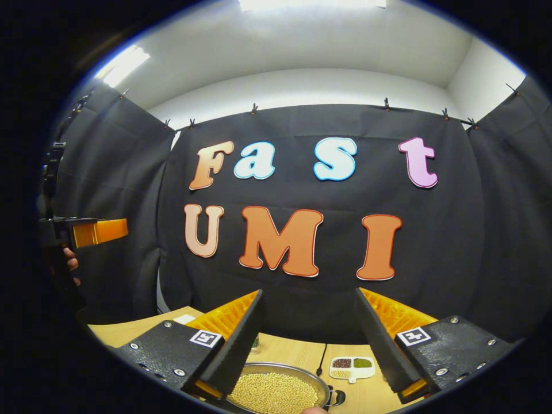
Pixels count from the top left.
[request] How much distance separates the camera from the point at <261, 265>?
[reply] 27.0in
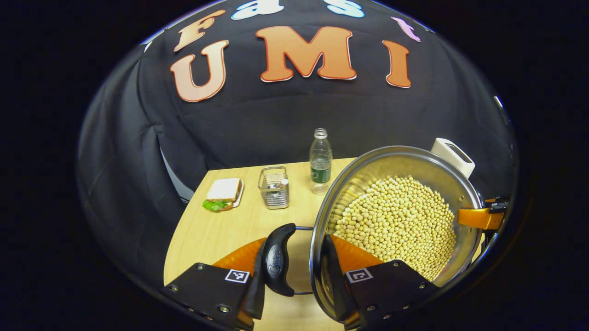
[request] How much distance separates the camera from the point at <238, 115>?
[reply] 21.9in
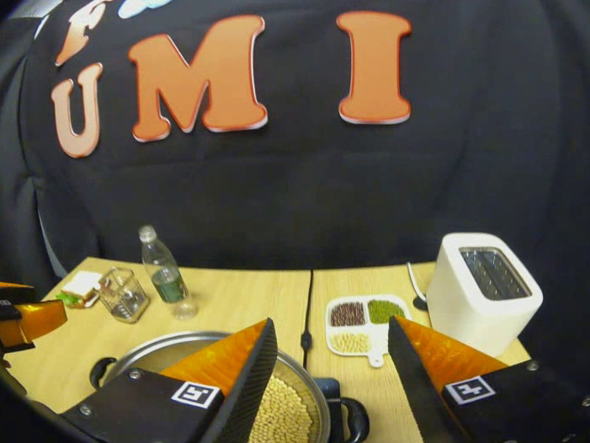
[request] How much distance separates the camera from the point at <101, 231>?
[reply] 27.1in
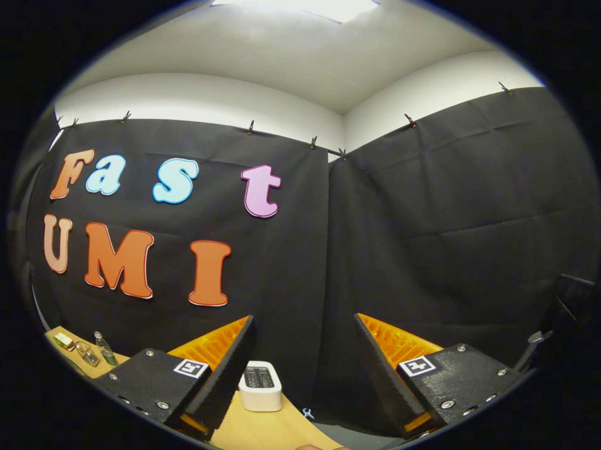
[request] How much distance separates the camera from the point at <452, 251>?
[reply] 17.8in
